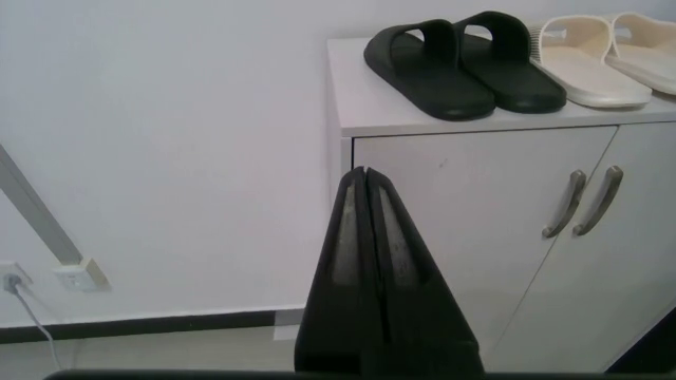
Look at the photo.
Between the spot at pixel (x=509, y=121) and the spot at pixel (x=125, y=194), the one lying at greater depth is the spot at pixel (x=125, y=194).
The range from the camera to the spot at pixel (x=654, y=148) is 0.309 m.
The distance between the lens and the spot at pixel (x=109, y=291) is 0.742 m.
Comparing the spot at pixel (x=515, y=167) with the spot at pixel (x=667, y=296), the nearer to the camera is the spot at pixel (x=515, y=167).
The z-distance from the camera to the spot at pixel (x=669, y=261) is 0.418 m.
